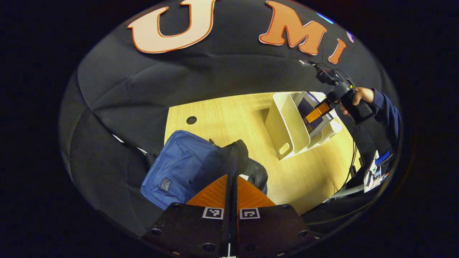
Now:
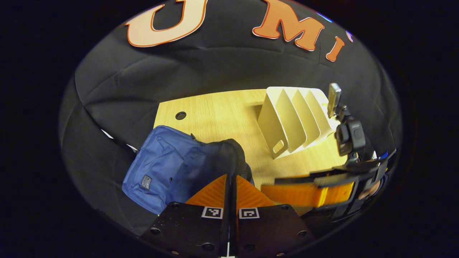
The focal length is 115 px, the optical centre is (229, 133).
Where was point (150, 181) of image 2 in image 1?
[169, 184]
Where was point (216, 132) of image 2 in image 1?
[226, 135]
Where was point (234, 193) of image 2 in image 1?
on the gripper
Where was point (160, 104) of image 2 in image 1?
[170, 108]
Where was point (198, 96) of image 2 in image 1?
[207, 101]
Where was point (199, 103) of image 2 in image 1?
[208, 107]
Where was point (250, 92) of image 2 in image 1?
[257, 96]
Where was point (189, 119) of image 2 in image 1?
[199, 124]
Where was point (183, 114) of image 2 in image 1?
[194, 118]
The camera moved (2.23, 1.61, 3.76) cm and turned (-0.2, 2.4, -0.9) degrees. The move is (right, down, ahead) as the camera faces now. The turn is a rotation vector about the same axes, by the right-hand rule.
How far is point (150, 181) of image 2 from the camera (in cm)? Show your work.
Same point in image 1: (169, 184)
Lens distortion: too large to triangulate
Depth: about 25.3 cm
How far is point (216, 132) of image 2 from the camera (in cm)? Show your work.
Same point in image 1: (226, 135)
Lens distortion: small
With the camera's turn undone = (226, 135) rotated by (0.2, -2.4, 0.9) degrees = (221, 135)
Shift in x = 221 - 216 = 5 px, too small to triangulate
Depth: about 49.9 cm
